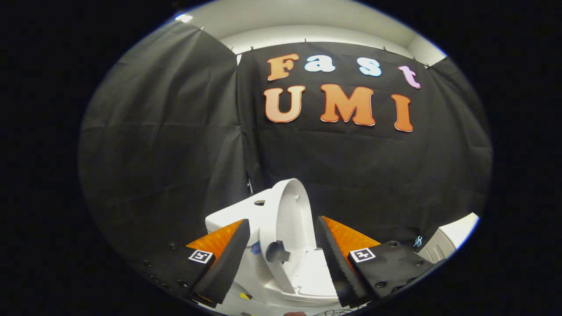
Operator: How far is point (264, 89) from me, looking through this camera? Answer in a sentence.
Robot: Looking through the camera, point (264, 89) is about 47.6 inches away.
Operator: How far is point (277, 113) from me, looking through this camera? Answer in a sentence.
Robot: Looking through the camera, point (277, 113) is about 46.5 inches away.
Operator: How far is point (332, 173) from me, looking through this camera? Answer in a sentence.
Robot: Looking through the camera, point (332, 173) is about 42.5 inches away.
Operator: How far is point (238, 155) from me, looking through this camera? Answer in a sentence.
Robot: Looking through the camera, point (238, 155) is about 46.8 inches away.
